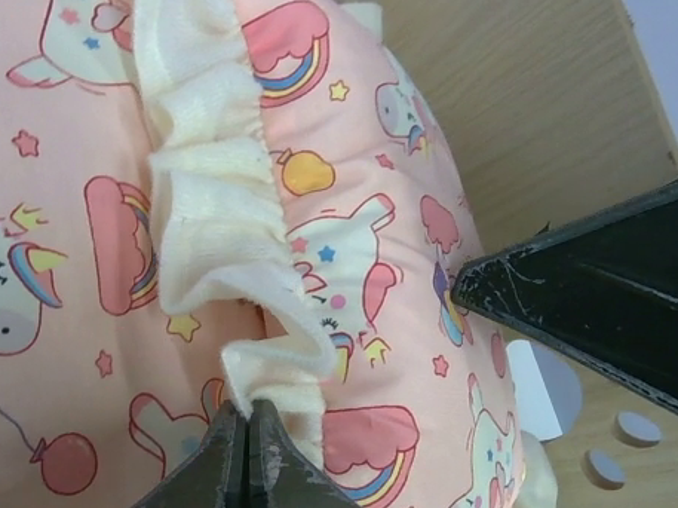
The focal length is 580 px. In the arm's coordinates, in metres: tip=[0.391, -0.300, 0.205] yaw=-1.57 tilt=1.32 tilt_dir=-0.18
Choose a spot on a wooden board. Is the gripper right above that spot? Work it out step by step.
Wooden board: at (533, 77)
Where the gripper would land: (247, 412)
Gap right in the image ≈ 0.121 m
Gap up in the image ≈ 0.155 m
Image right, in the arm's axes = (cos(yaw), sin(yaw)) = (cos(-1.57), sin(-1.57)) = (0.001, -1.000)
Image up, in the arm's axes = (-sin(yaw), cos(yaw)) = (1.000, 0.001)
Move = gap right × image right + gap up × image up = 0.121 × (0.001, -1.000) + 0.155 × (1.000, 0.001) = (0.155, -0.121) m
New position = tip + move = (0.391, -0.300) + (0.155, -0.121) = (0.546, -0.421) m
Distance to move = √(0.155² + (-0.121)²) = 0.197 m
Lined up (within 0.02 m)? 0.197 ≥ 0.02, so no
